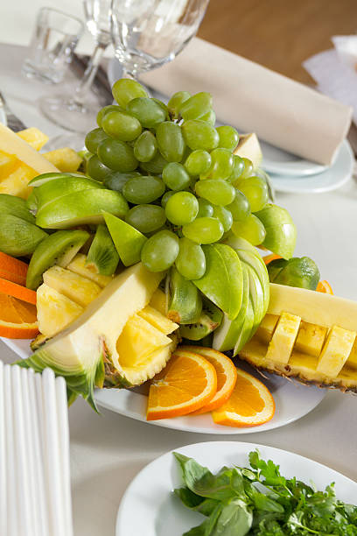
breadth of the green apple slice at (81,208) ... 2.5 centimeters
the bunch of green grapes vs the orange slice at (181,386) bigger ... The bunch of green grapes
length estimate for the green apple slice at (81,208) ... 7.2 centimeters
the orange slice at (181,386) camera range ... 77.0 centimeters
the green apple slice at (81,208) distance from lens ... 77.3 centimeters
